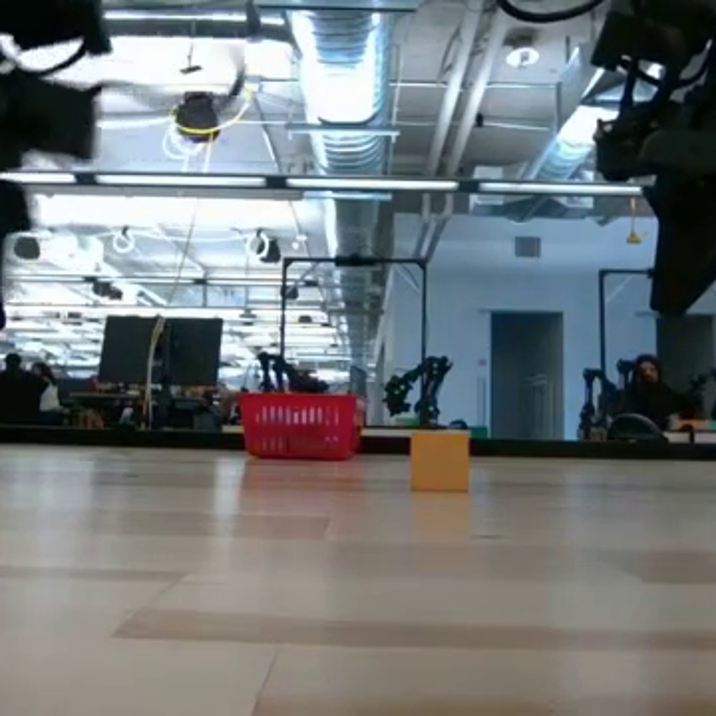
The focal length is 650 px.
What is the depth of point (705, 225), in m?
0.396
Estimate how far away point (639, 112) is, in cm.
42.1
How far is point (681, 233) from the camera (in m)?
0.407
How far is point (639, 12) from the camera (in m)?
0.409
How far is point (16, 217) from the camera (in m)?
0.442
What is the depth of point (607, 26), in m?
0.420
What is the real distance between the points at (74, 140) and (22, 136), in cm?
3.3
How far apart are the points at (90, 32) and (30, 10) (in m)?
0.036
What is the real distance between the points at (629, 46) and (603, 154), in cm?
6.8
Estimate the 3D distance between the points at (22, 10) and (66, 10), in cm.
2.6
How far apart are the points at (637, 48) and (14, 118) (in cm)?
40.2
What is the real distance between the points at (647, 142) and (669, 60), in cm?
10.0
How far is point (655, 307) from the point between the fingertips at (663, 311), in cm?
3.0
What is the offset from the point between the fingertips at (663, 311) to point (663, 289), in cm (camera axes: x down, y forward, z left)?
-1.2, -3.1, 1.4
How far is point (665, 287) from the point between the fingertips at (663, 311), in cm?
3.7
